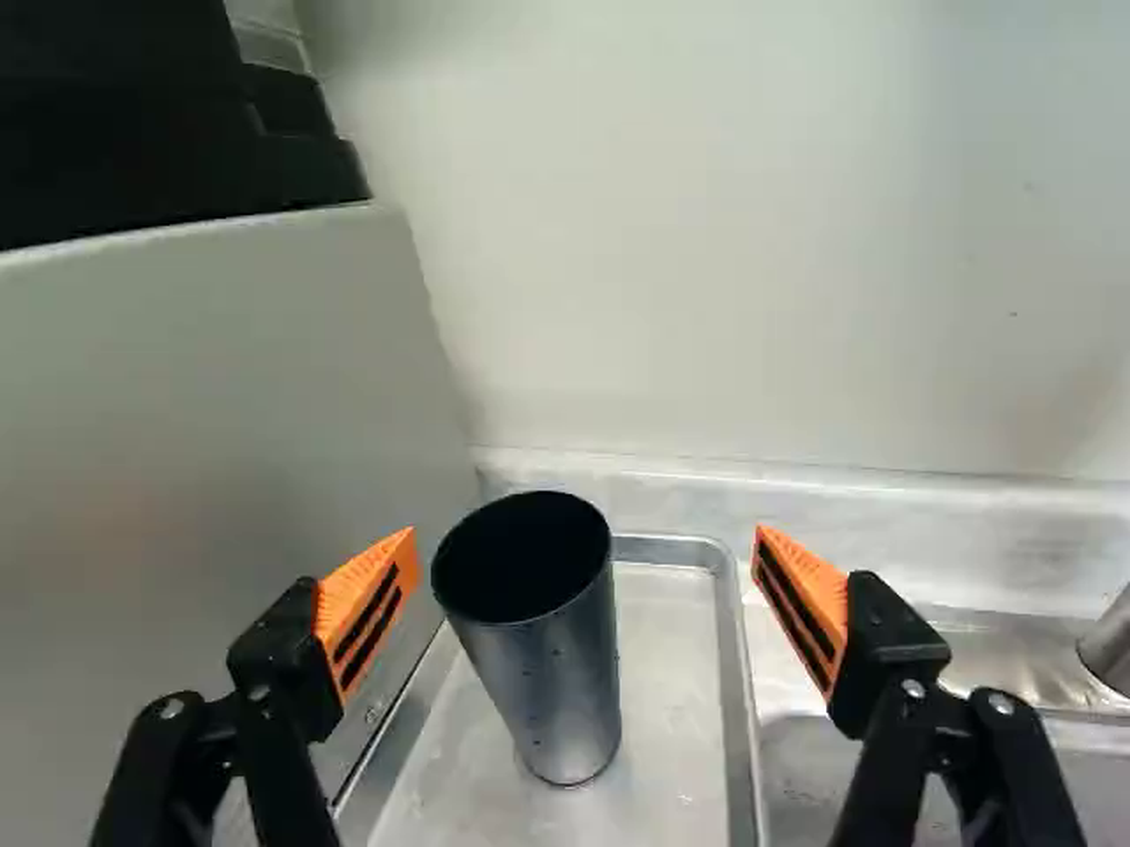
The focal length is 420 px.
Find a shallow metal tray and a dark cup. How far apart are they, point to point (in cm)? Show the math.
Shallow metal tray: pixel (680, 749), depth ≈ 27.2 cm
Dark cup: pixel (571, 680), depth ≈ 20.1 cm
Offset across the image ≈ 11.0 cm
Depth offset = 27.2 - 20.1 = 7.1 cm
Distance = sqrt(offset across the image^2 + depth offset^2) = sqrt(11.0^2 + 7.1^2) = 13.1 cm
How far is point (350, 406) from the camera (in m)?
0.245
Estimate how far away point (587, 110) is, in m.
0.283
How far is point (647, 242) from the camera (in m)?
0.315
